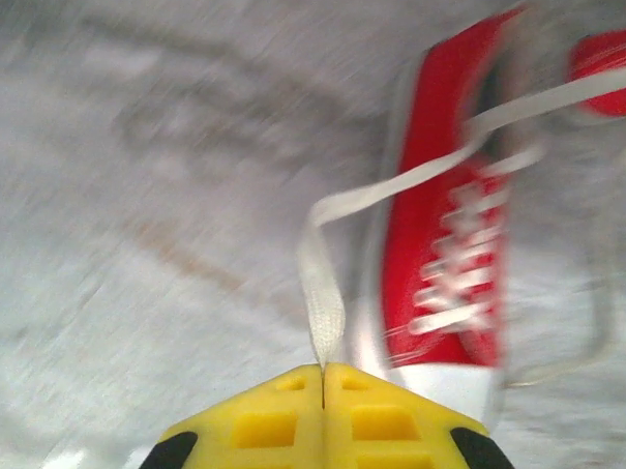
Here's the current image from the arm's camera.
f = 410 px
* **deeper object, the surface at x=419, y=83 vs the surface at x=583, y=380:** The surface at x=583, y=380.
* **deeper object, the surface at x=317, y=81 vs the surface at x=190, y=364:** The surface at x=317, y=81.
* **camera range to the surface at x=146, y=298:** 216 millimetres.
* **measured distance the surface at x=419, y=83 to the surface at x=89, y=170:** 193 millimetres.
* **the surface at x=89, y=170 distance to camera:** 213 millimetres.
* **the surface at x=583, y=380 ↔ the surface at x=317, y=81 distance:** 292 millimetres.
